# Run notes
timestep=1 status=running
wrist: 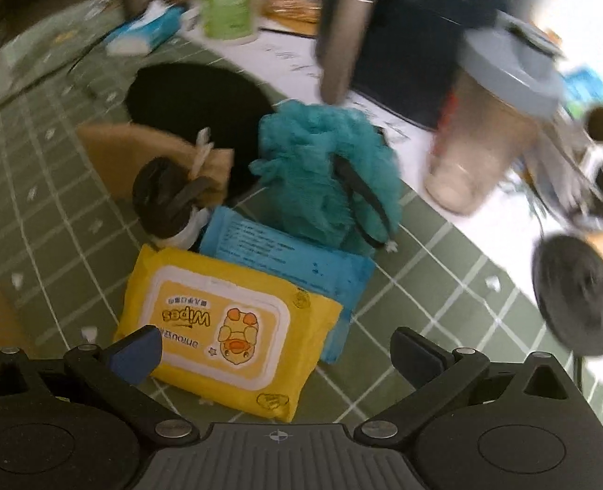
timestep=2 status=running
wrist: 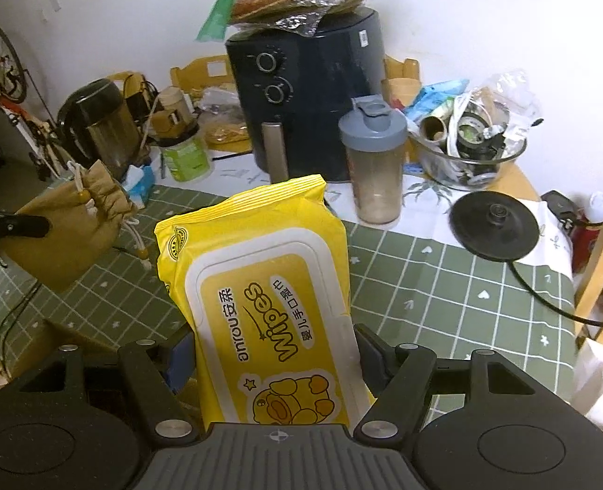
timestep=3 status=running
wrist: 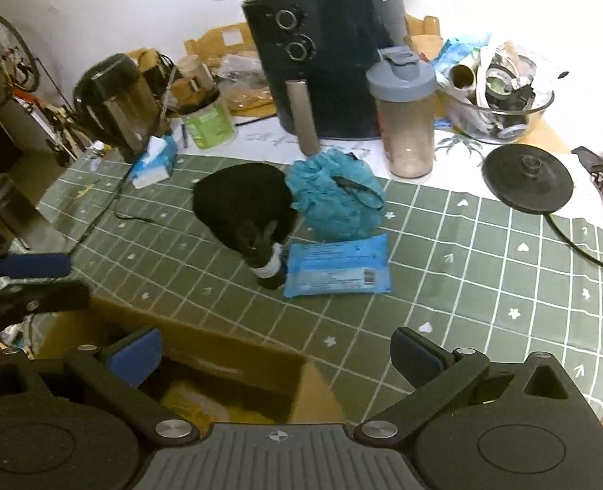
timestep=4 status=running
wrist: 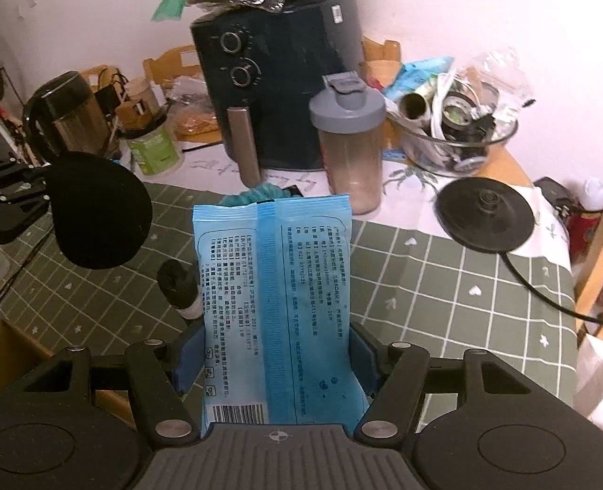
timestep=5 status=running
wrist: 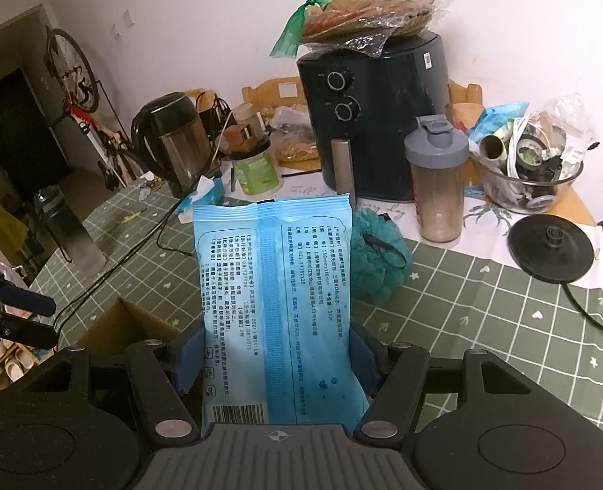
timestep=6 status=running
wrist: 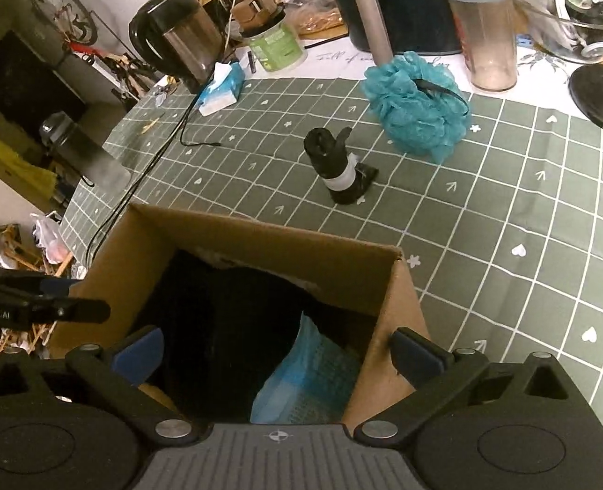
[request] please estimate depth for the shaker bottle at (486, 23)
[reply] 11.2 inches.
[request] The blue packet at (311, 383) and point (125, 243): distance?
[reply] 8.1 inches.
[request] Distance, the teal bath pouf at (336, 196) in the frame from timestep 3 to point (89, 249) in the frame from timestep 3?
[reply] 19.5 inches.
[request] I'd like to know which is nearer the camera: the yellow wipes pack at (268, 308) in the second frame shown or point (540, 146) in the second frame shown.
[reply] The yellow wipes pack at (268, 308) in the second frame shown.
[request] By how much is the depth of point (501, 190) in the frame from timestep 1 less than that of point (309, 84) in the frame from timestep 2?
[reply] 5.1 inches.
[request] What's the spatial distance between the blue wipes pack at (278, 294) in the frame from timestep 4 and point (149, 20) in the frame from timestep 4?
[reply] 42.7 inches.
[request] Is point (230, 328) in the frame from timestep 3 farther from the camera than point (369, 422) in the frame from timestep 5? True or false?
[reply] True.
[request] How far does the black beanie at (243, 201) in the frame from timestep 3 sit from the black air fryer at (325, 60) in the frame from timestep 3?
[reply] 9.5 inches.
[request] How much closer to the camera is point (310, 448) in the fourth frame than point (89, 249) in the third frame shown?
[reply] 20.9 inches.
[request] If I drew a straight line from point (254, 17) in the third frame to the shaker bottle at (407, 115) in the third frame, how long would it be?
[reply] 11.0 inches.
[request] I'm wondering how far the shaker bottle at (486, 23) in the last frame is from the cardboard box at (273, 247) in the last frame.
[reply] 13.2 inches.
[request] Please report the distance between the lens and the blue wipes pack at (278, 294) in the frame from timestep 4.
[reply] 5.2 inches.
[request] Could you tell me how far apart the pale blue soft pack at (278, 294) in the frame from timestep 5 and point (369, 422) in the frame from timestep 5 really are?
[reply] 3.0 inches.
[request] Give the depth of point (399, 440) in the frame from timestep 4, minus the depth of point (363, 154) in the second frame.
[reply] -14.1 inches.
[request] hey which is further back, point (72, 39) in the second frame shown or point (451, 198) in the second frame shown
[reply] Point (72, 39) in the second frame shown.
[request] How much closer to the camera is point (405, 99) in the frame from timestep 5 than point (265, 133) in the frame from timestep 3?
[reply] 7.5 inches.
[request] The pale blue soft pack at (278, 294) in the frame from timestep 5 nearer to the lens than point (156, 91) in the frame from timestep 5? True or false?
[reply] True.
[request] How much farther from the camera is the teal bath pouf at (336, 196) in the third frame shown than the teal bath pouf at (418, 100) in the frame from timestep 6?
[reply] 2.9 inches.
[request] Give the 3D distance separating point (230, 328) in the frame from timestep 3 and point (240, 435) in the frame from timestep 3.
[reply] 14.2 inches.
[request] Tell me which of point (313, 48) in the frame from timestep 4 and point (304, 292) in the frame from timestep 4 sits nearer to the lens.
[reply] Point (304, 292) in the frame from timestep 4.
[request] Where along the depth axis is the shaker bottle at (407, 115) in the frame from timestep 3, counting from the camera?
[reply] 15.4 inches.
